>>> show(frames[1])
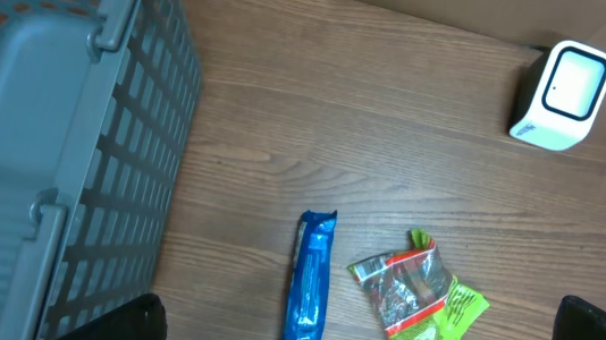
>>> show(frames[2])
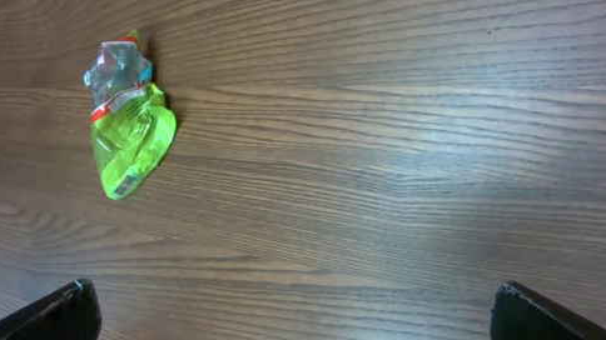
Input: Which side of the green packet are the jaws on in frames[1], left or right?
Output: left
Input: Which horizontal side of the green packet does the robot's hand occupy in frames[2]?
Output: right
